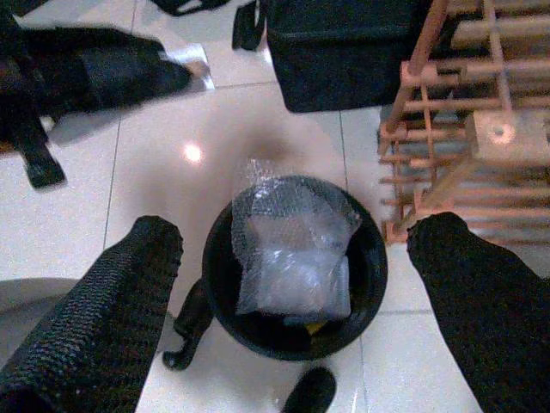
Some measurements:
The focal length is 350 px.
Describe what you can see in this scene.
The view looks down at a pale tiled floor with a round black container holding clear bubble wrap. A black bag sits near the top, and a wooden rack with many bars stands on the right. Dark textured gripper fingers come in from both sides, and another dark object is blurred at the upper left.

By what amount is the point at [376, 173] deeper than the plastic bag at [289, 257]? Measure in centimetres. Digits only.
16.7

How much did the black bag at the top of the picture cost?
I can't tell its price from the photo.

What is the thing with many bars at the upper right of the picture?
A wooden rack

